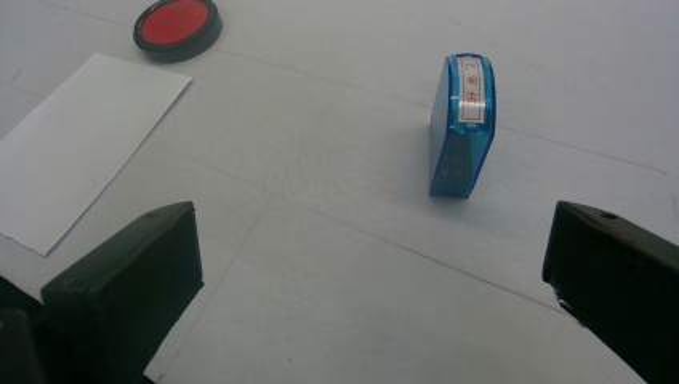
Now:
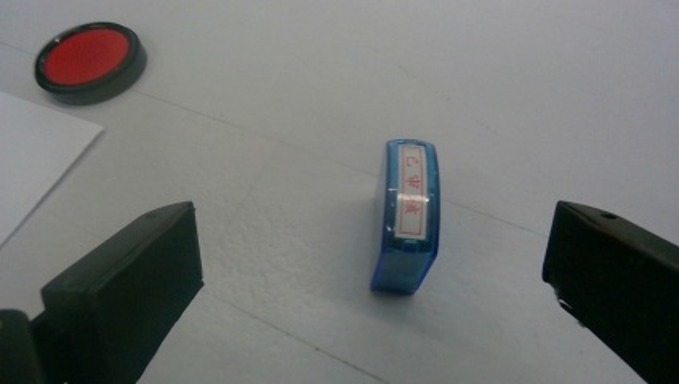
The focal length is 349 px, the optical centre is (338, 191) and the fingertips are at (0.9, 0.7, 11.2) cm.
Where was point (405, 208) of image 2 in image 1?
[466, 100]
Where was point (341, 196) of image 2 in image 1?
[400, 124]
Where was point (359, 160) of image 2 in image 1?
[413, 95]
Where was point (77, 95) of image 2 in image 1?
[168, 52]
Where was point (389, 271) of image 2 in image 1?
[449, 165]
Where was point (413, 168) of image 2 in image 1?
[472, 71]
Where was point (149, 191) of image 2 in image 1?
[234, 125]
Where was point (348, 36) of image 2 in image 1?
out of view
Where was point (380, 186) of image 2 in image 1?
[441, 98]
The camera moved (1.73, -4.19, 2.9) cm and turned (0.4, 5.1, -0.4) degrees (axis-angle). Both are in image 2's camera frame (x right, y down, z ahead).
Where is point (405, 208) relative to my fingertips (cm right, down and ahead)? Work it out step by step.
Match in image 1: (466, 100)
Lens distortion: small
Without the rotation = (466, 100) rotated by (-0.4, -5.1, 0.4) degrees = (432, 106)
Shift in y = 106 - 208 = -102 px
Pixels from centre = 106 - 191 = -85 px
Depth = (focal length · move down - pixels from centre · move ahead) / shift = (349 · (-4.19) - (-85) · 2.9) / (-102) = (-1462.31 - (-246.5)) / (-102) = -1215.81 / (-102) = 11.9 cm
Right of the camera = (x - centre x) · depth / focal length = (405 - 338) · 11.9 / 349 = 2.3 cm
Down from the camera = (y - centre y) · depth / focal length = (208 - 191) · 11.9 / 349 = 0.6 cm
Offset = (right, down, depth) - fingertips = (2.3, 0.6, 11.9) - (0.9, 0.7, 11.2) = (1.4, -0.1, 0.7) cm
Between the fingers? maybe
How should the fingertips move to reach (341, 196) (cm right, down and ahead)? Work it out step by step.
Match in image 1: (400, 124)
Lens distortion: small
Without the rotation = (400, 124) rotated by (-0.4, -5.1, 0.4) degrees = (369, 128)
Shift in y = 128 - 196 = -68 px
Pixels from centre = 128 - 191 = -63 px
Depth = (focal length · move down - pixels from centre · move ahead) / shift = (349 · (-4.19) - (-63) · 2.9) / (-68) = (-1462.31 - (-182.7)) / (-68) = -1279.61 / (-68) = 18.8 cm
Right of the camera = (x - centre x) · depth / focal length = (341 - 338) · 18.8 / 349 = 0.2 cm
Down from the camera = (y - centre y) · depth / focal length = (196 - 191) · 18.8 / 349 = 0.3 cm
Offset = (right, down, depth) - fingertips = (0.2, 0.3, 18.8) - (0.9, 0.7, 11.2) = (-0.7, -0.4, 7.6) cm
Between the fingers? no
